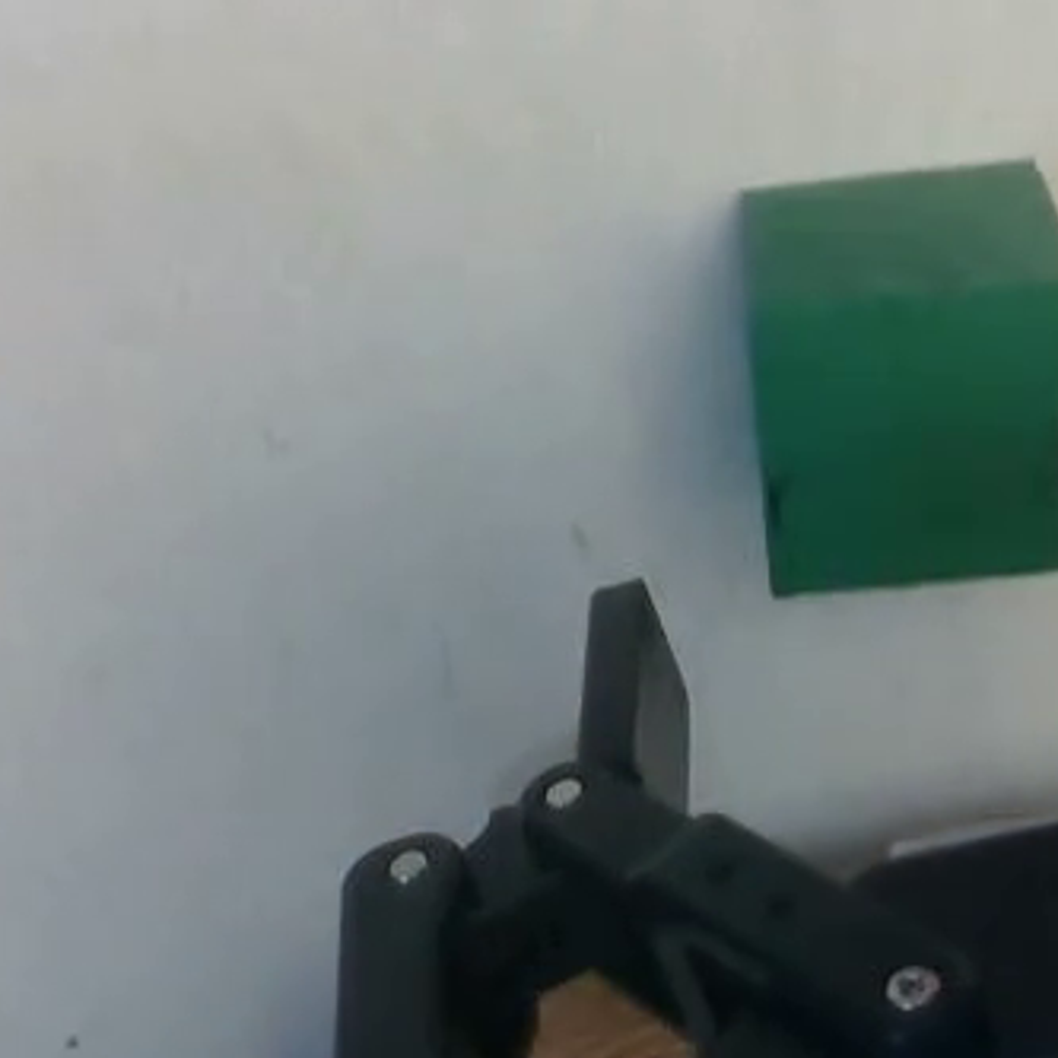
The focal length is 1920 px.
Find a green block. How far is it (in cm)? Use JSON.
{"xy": [913, 300], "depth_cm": 28.1}
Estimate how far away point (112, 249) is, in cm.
32.6
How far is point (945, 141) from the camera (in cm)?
31.8
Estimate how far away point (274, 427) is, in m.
0.344
